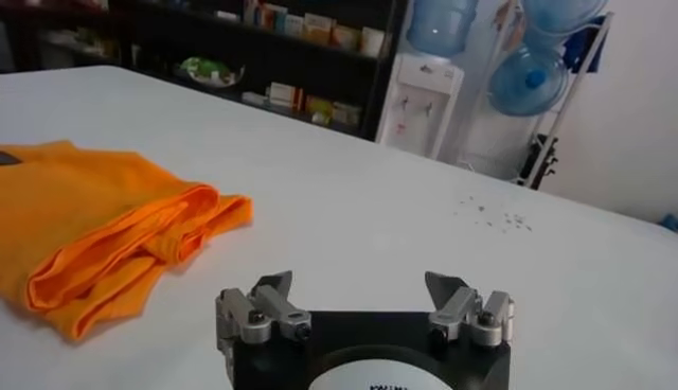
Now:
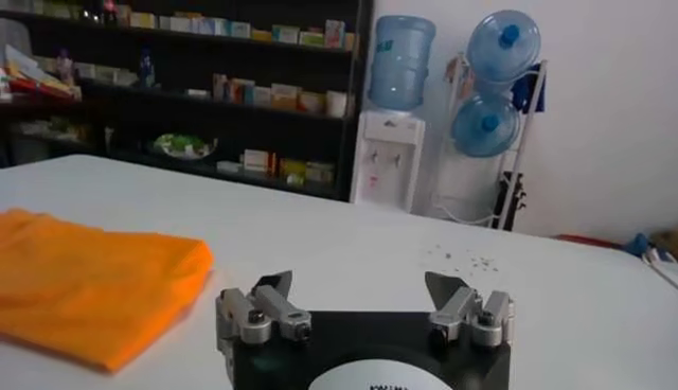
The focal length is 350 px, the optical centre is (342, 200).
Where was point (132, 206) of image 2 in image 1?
[165, 123]
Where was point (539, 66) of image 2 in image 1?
[603, 19]
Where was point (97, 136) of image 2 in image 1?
[124, 52]
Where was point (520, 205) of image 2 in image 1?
[549, 171]
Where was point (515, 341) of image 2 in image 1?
[542, 299]
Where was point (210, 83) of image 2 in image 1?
[240, 6]
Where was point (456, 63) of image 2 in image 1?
[508, 7]
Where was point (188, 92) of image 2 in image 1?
[217, 14]
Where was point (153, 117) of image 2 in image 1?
[180, 37]
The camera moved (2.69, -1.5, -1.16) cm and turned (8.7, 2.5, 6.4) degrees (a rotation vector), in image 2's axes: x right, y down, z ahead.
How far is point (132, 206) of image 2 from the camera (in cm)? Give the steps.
Same point in image 1: (165, 123)
Lens distortion: small
Without the rotation = (165, 123) rotated by (-8.7, -2.5, -6.4) degrees = (144, 197)
Disparity in x = 144 - 132 = 12 px
Pixels from centre = 144 - 342 = -198 px
Depth = (focal length * move right - pixels from centre * move ahead) / disparity = (350 * 2.69 - (-198) * (-1.16)) / 12 = (941.5 - 229.68) / 12 = 711.82 / 12 = 59.3 cm
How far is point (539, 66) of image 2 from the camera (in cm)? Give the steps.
Same point in image 1: (603, 19)
Lens distortion: small
Without the rotation = (603, 19) rotated by (-8.7, -2.5, -6.4) degrees = (547, 62)
Disparity in x = 547 - 539 = 8 px, too small to triangulate
Depth by eye ~ 141.3 cm
